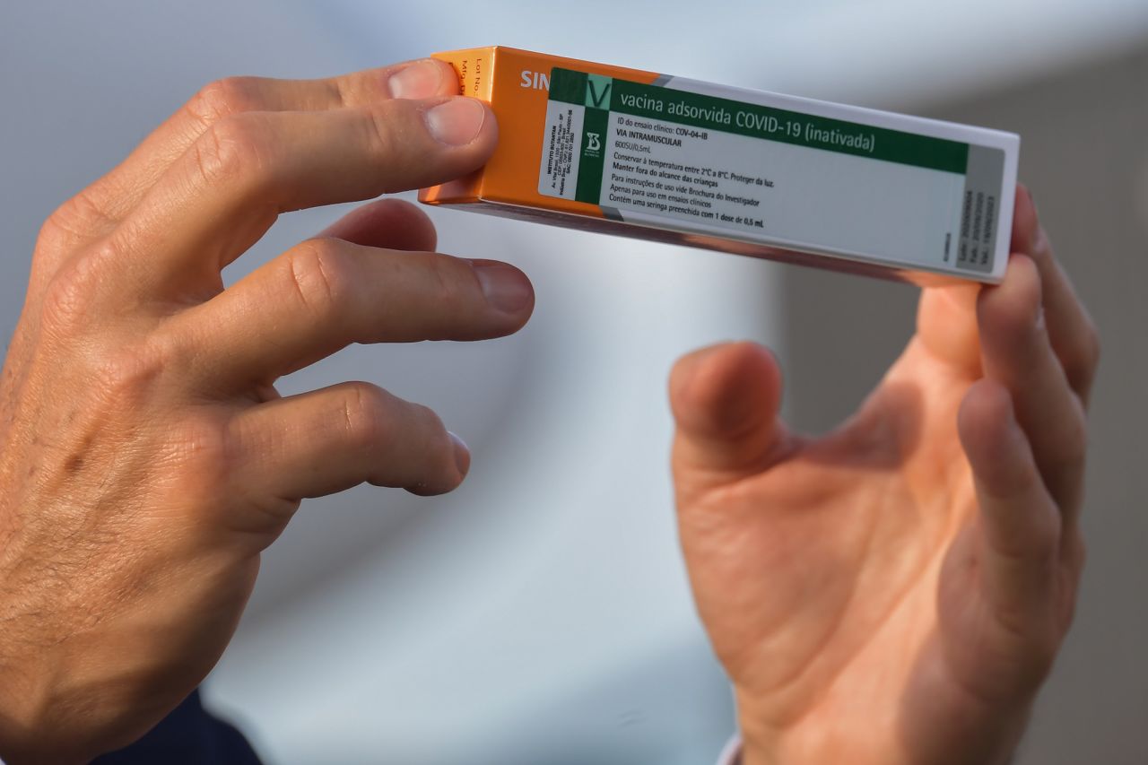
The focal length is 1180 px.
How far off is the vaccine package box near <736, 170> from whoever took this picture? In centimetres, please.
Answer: 27.3 cm from the camera.
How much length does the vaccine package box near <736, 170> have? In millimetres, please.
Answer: About 138 mm.
